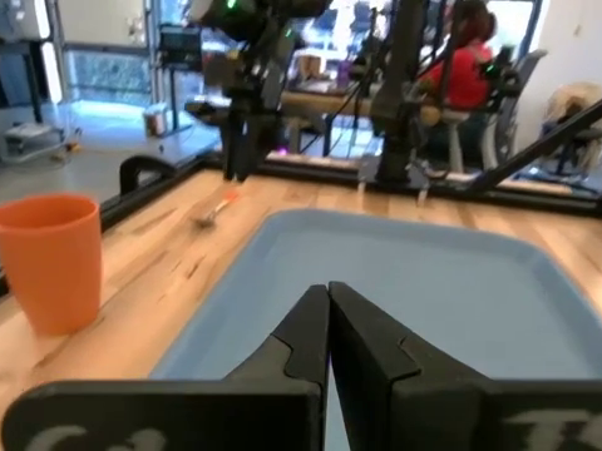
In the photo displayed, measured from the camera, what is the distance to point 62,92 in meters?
4.938

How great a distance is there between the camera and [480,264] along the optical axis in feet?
1.697

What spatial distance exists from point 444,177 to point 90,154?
4013 millimetres

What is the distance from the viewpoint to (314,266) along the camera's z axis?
1.577 feet

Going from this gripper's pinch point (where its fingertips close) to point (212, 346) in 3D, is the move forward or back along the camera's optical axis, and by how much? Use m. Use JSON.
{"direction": "forward", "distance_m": 0.230}

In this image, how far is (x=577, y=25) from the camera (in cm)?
385.5

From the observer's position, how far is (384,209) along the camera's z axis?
0.679m

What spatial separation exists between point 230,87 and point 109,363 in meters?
0.313

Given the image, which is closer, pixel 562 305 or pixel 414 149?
pixel 562 305

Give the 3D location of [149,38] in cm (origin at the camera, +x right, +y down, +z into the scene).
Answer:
(-179.8, -222.8, 476.2)

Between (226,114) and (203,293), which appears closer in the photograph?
(203,293)

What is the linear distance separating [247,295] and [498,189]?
0.570 meters

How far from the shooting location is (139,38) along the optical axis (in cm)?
480.3

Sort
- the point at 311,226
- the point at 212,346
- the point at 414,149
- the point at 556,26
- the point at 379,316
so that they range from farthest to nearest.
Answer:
the point at 556,26 > the point at 414,149 > the point at 311,226 > the point at 212,346 > the point at 379,316

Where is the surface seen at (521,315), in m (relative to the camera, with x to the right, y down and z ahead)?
(0.225, 0.092, 0.419)

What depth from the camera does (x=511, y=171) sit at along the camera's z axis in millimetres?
722

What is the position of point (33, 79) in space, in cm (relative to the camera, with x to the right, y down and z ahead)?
(-278.7, -152.1, 411.3)

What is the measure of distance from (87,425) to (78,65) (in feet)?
19.793

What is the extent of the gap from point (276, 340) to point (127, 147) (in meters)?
4.713

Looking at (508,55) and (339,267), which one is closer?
(339,267)

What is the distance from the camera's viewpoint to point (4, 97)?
161.14 inches

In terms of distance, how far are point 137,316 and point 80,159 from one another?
4044 mm

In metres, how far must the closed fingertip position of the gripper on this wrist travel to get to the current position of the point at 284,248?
0.408

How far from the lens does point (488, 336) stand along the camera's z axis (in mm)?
383

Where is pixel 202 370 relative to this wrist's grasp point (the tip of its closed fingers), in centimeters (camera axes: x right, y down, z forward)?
(-8.4, 9.4, 20.5)

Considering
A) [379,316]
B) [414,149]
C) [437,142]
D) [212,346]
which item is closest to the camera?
[379,316]

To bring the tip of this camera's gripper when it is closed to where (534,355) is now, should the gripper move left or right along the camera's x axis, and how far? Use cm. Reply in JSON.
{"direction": "right", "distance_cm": 20.0}
